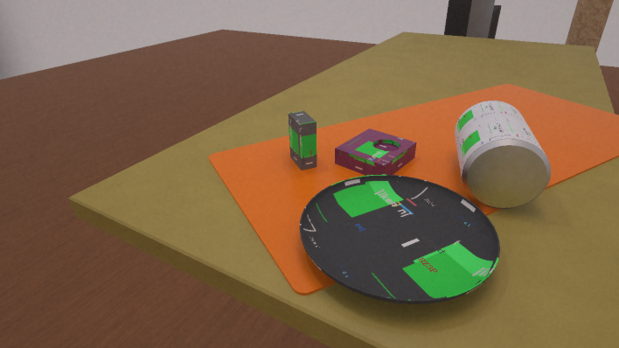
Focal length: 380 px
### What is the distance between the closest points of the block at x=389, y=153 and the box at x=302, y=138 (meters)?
0.02

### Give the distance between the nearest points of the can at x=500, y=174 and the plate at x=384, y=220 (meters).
0.01

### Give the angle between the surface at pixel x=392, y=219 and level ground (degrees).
0

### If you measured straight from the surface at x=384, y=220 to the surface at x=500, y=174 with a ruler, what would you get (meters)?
0.11

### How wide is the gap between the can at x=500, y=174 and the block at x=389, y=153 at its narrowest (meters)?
0.04

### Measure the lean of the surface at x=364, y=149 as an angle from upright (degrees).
90

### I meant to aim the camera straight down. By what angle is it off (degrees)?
59

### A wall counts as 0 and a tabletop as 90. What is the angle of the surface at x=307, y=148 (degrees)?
0

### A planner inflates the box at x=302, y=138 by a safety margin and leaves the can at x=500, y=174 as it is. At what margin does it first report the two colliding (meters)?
0.15

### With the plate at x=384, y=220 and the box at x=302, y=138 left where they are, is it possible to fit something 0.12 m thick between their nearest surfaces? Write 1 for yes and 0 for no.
0

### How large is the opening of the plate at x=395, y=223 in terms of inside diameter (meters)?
0.16

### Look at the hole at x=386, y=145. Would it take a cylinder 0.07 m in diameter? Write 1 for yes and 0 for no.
0

